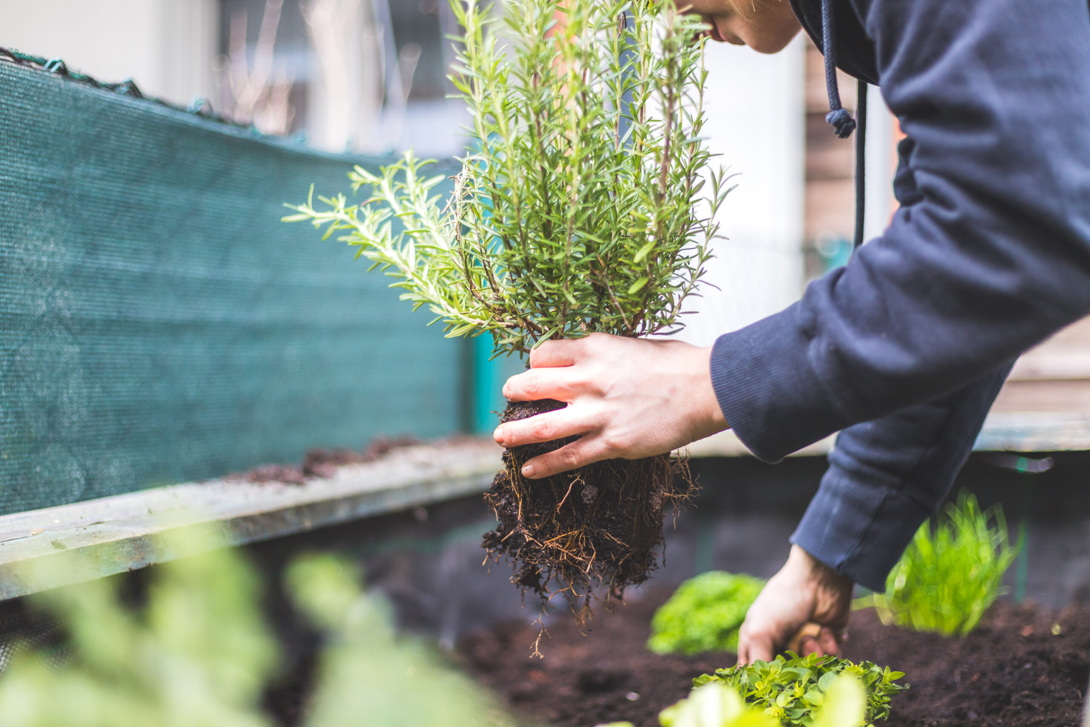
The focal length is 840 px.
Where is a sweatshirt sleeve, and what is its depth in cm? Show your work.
Position in the image: (892, 480)
Endpoints: (820, 560), (1005, 364)
Size in the image = √((1005 − 820)² + (560 − 364)²) = 270 px
Physical size ≈ 21.8 cm
Distance = focal length × physical size ÷ size in the image = 840 × 21.8 ÷ 270 = 67.8 cm
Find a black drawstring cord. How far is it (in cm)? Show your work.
Position in the image: (861, 159)
Endpoints: (855, 248), (863, 81)
Size in the image = √((863 − 855)² + (248 − 81)²) = 167 px
Physical size ≈ 13.0 cm
Distance = focal length × physical size ÷ size in the image = 840 × 13.0 ÷ 167 = 65.4 cm
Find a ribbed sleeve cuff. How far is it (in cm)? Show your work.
Position in the image: (772, 388)
Endpoints: (746, 327), (799, 448)
Size in the image = √((799 − 746)² + (448 − 327)²) = 132 px
Physical size ≈ 7.5 cm
Distance = focal length × physical size ÷ size in the image = 840 × 7.5 ÷ 132 = 47.7 cm
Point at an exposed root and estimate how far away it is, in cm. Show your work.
Position in the image: (580, 520)
Endpoints: (486, 533), (693, 492)
Size in the image = √((693 − 486)² + (533 − 492)²) = 211 px
Physical size ≈ 14.6 cm
Distance = focal length × physical size ÷ size in the image = 840 × 14.6 ÷ 211 = 58.1 cm
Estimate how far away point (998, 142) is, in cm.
41.3
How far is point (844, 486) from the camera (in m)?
0.690
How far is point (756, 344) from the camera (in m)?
0.482
